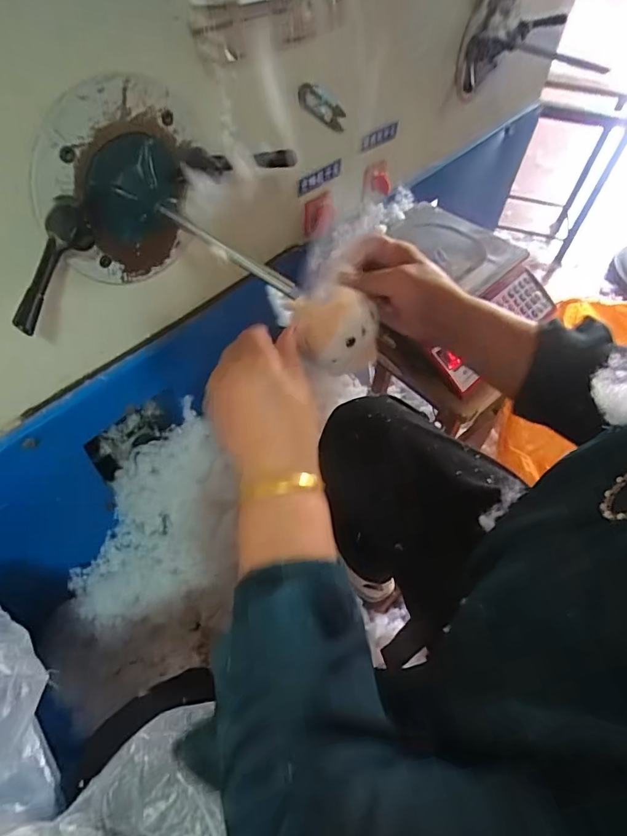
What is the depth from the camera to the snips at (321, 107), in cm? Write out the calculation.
Edges: (298, 89), (344, 129)
Real span across the line of sight ≈ 8.7 cm
Apparent span = √((344 - 298)² + (129 - 89)²) = 61 px
Focal length ≈ 470 px
Depth = focal length · real span / apparent span = 470 · 8.7 / 61 = 67.0 cm
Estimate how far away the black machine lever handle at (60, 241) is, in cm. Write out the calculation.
Edges: (75, 197), (29, 336)
Real span across the line of sight ≈ 13.2 cm
Apparent span = √((75 - 29)² + (336 - 197)²) = 146 px
Depth = focal length · real span / apparent span = 470 · 13.2 / 146 = 42.5 cm
